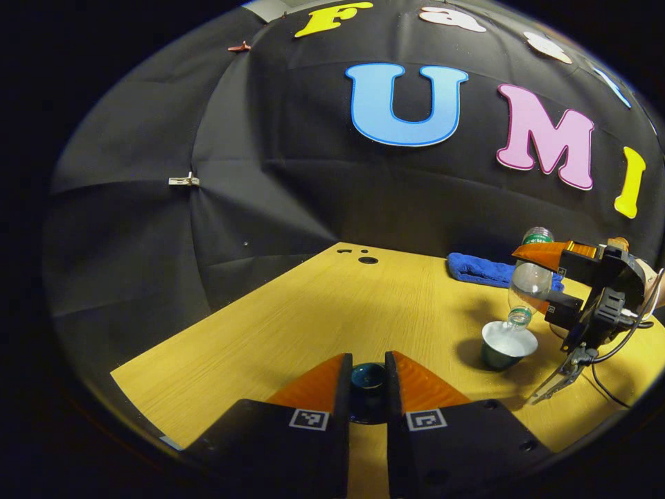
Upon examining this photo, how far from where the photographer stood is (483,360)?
0.212 m

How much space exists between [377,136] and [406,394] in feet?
2.043

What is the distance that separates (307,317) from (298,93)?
715mm

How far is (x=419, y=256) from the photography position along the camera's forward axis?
67.8 centimetres

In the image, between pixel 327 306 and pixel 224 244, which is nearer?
pixel 327 306

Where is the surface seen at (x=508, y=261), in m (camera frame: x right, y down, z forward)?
(0.550, 0.041, 0.540)

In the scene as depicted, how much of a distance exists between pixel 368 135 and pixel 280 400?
2.091 feet

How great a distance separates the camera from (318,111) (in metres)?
0.546

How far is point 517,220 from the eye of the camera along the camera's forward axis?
47.0 cm

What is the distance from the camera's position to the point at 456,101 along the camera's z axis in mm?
386

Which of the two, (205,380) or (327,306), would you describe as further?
(327,306)

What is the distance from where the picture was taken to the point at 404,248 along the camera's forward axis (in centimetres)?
68.3

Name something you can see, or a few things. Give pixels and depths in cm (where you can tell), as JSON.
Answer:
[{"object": "teacup lid", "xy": [368, 375]}, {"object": "wooden table", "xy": [308, 312], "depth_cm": 34.9}]

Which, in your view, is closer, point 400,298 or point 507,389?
point 507,389

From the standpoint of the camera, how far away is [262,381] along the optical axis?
0.640 feet

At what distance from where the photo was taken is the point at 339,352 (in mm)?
255

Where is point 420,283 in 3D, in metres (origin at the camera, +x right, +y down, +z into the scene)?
(0.202, 0.091, 0.479)

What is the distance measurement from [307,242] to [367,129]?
0.460m
